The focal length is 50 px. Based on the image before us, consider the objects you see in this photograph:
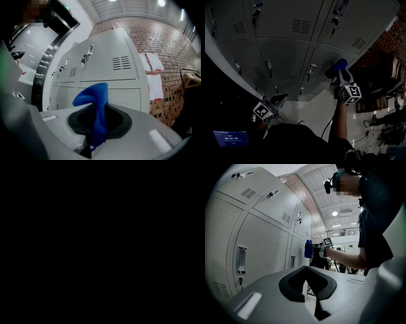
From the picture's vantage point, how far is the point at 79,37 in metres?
0.888

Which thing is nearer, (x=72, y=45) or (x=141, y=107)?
(x=141, y=107)

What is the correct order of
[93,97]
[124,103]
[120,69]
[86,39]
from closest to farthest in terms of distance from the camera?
[93,97]
[124,103]
[120,69]
[86,39]

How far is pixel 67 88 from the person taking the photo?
10.56 inches

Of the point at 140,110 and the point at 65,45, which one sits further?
the point at 65,45

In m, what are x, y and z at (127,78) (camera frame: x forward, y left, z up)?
(0.153, -0.093, 0.003)

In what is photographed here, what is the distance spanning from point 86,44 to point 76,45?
23.0 cm

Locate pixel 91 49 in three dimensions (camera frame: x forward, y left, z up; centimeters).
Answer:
(28.9, 6.7, 20.6)

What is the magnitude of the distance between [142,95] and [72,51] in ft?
2.112

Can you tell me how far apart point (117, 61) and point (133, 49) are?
0.343 feet

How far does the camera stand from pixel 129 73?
0.508ft

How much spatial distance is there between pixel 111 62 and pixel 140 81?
138 mm

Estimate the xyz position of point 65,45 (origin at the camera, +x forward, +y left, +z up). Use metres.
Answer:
(0.636, 0.665, 0.640)

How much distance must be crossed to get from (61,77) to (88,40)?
17.12 inches

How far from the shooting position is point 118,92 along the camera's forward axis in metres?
0.152

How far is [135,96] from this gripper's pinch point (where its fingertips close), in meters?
0.118

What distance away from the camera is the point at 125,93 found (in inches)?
5.61

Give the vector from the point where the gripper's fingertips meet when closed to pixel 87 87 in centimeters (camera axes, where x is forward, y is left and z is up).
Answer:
(10.4, 5.7, 1.8)

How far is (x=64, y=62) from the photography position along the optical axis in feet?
1.387

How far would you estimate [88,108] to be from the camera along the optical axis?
0.252 ft

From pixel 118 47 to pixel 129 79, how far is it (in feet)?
0.578

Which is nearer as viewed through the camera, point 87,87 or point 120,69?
point 120,69

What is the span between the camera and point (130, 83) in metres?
0.145

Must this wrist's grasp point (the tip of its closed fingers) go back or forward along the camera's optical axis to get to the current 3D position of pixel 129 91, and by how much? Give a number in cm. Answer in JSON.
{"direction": "forward", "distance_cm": 3.1}

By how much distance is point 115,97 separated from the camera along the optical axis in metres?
0.151

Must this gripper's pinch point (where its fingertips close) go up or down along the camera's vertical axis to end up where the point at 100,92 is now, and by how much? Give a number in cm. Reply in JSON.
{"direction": "up", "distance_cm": 2.4}

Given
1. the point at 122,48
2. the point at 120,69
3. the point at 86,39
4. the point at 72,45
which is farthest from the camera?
the point at 72,45
